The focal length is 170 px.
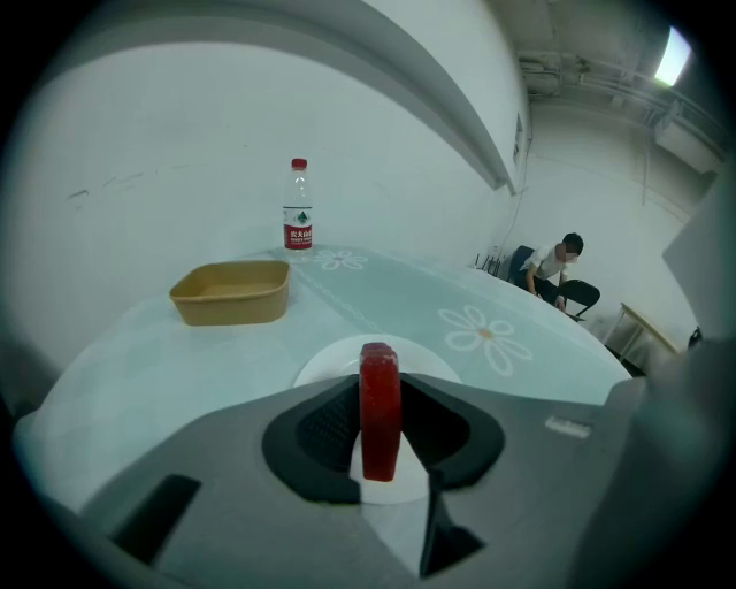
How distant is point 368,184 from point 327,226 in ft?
0.722

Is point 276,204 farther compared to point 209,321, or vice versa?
point 276,204

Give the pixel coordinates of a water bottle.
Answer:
[297,206]

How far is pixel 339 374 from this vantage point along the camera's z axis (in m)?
0.153

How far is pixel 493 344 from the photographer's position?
0.219 meters

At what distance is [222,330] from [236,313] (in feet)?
0.099

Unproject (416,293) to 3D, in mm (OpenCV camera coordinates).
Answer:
(89, 2, 326)

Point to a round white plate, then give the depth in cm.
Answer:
(327,365), 15.9 cm

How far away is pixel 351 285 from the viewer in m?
0.321

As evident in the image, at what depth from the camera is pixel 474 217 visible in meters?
1.345

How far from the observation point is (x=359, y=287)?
32.2 cm

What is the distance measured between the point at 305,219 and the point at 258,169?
213 millimetres

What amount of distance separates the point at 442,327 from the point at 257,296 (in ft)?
0.822

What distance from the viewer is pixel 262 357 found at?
16.0 centimetres

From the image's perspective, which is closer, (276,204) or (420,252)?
(276,204)

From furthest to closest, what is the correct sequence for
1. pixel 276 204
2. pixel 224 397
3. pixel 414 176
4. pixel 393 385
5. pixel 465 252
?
pixel 465 252 > pixel 414 176 > pixel 276 204 > pixel 224 397 > pixel 393 385

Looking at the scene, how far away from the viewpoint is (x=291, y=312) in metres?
0.231

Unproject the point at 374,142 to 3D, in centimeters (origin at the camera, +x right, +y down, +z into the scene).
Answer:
(1.3, -53.3, 49.8)

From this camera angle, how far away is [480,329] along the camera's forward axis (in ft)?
0.813
